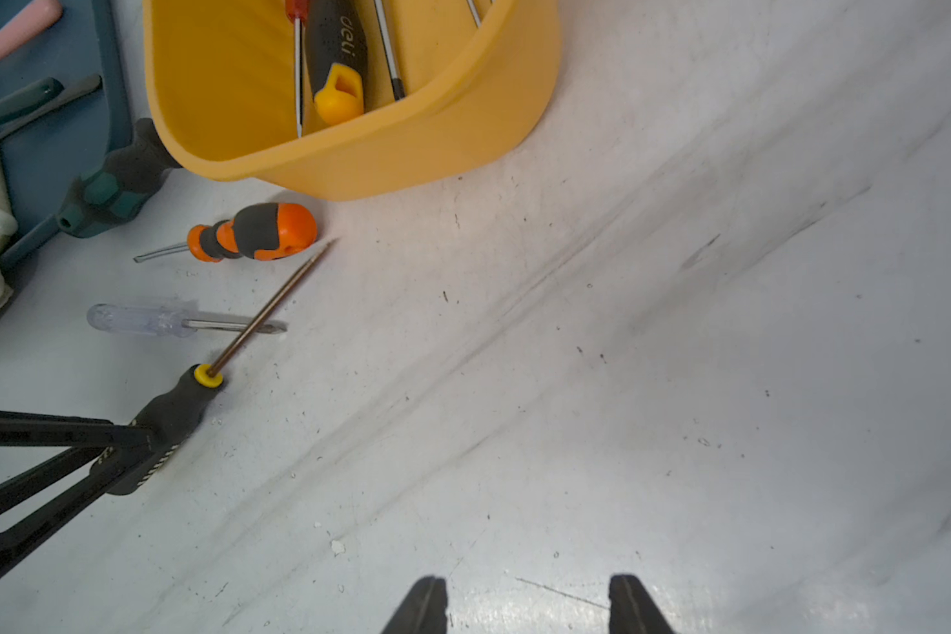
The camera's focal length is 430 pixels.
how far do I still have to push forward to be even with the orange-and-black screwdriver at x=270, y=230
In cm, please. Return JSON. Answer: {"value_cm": 14.2}
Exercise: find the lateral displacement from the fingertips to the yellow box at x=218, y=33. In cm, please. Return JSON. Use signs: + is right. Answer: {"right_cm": -13.7}
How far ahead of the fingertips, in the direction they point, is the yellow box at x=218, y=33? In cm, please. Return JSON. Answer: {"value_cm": 16.5}
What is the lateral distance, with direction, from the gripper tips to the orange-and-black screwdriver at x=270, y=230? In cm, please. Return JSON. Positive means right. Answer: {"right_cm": -12.1}
